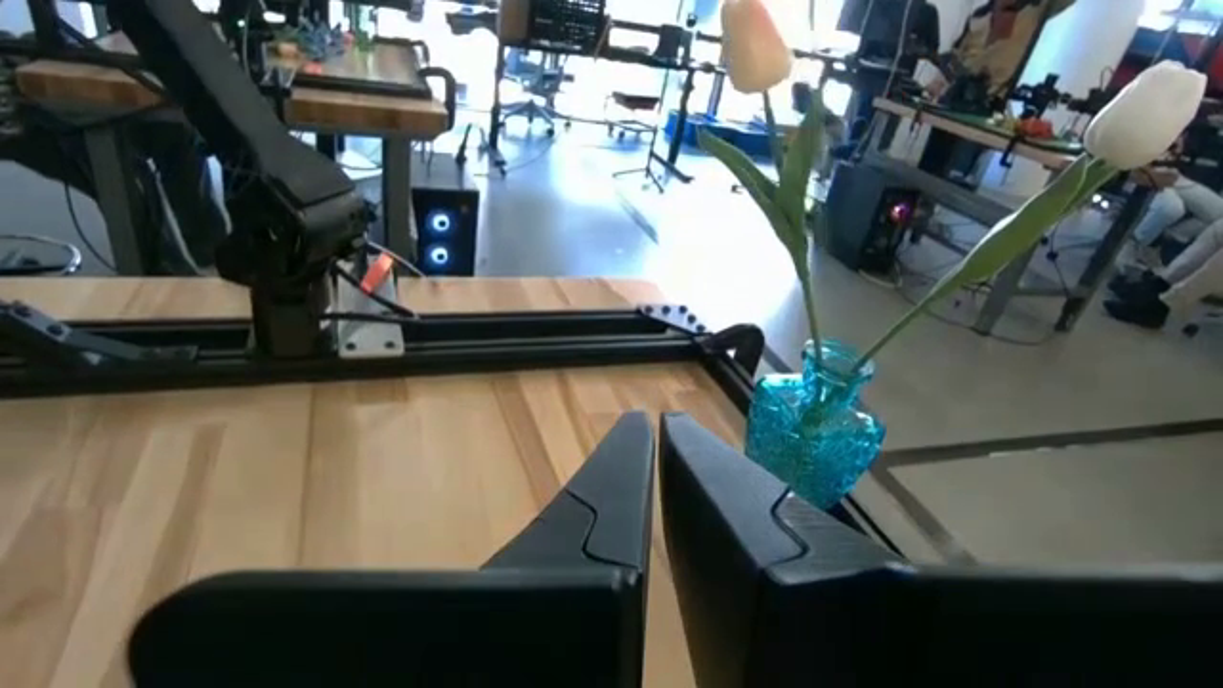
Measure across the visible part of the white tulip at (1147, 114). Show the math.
Real size ≈ 3.1 cm
Endpoints: (1123, 89), (1174, 141)
Size in pixels = sqrt((1174 - 1123)^2 + (141 - 89)^2) = 73 px
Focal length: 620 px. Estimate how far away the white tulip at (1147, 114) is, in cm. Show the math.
Distance from the camera = focal length * real size / size in pixels = 620 * 3.1 / 73 = 26.3 cm
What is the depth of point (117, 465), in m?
0.386
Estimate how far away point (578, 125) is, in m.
5.121
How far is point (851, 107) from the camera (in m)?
3.645
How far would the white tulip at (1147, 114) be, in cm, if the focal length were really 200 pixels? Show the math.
Distance from the camera = focal length * real size / size in pixels = 200 * 3.1 / 73 = 8.5 cm
